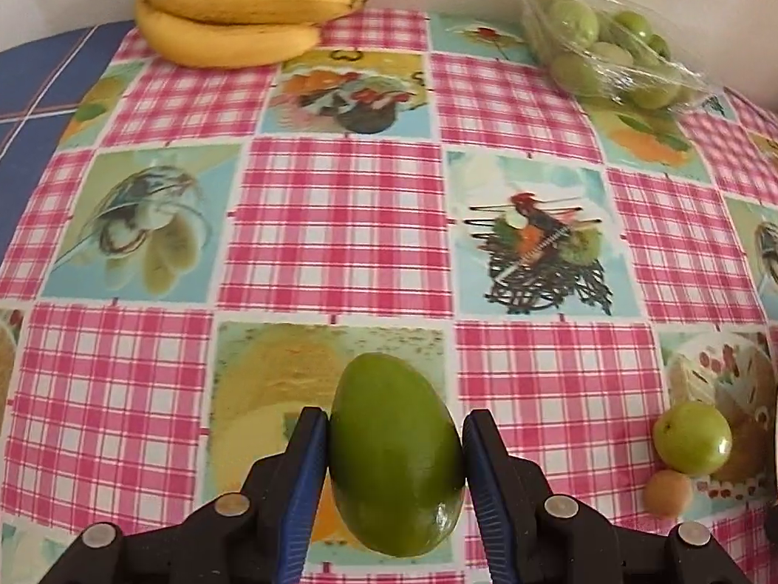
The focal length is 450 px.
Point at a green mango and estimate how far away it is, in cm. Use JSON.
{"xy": [396, 453], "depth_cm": 10.6}
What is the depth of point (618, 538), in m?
0.068
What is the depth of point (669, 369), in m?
0.235
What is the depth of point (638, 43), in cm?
30.4
